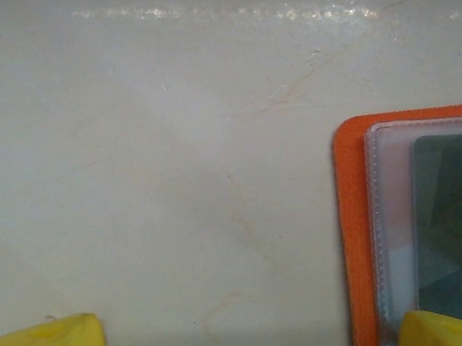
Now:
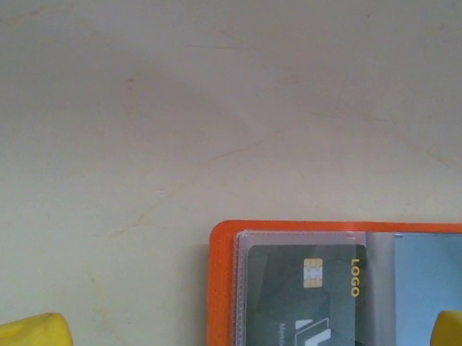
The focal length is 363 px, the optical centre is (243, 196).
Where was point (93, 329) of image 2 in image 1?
[232, 243]
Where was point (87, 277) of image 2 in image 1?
[222, 173]
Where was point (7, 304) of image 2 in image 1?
[124, 206]
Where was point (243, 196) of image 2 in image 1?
[430, 62]
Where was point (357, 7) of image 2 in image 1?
out of view
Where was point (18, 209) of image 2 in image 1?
[131, 81]
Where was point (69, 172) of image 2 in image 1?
[193, 29]
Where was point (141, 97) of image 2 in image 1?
out of view
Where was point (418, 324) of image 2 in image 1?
out of view
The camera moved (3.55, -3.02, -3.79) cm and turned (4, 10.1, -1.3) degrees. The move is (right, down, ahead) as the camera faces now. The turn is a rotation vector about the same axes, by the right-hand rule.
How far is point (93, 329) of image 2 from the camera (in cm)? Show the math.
Same point in image 1: (232, 243)
Lens distortion: small
With the camera's turn undone = (232, 243) rotated by (-4, -10.1, 1.3) degrees = (165, 269)
Shift in x = 165 - 93 = 72 px
Pixels from centre = 165 - 243 = -78 px
Depth = (focal length * move right - pixels from centre * move ahead) / shift = (363 * 3.55 - (-78) * (-3.79)) / 72 = (1288.65 - 295.62) / 72 = 993.03 / 72 = 13.8 cm
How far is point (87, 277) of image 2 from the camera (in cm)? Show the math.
Same point in image 1: (222, 173)
Lens distortion: small
With the camera's turn undone = (222, 173) rotated by (-4, -10.1, 1.3) degrees = (157, 197)
Shift in y = 197 - 277 = -80 px
Pixels from centre = 197 - 196 = 1 px
Depth = (focal length * move down - pixels from centre * move ahead) / shift = (363 * (-3.02) - 1 * (-3.79)) / (-80) = (-1096.26 - (-3.79)) / (-80) = -1092.47 / (-80) = 13.7 cm
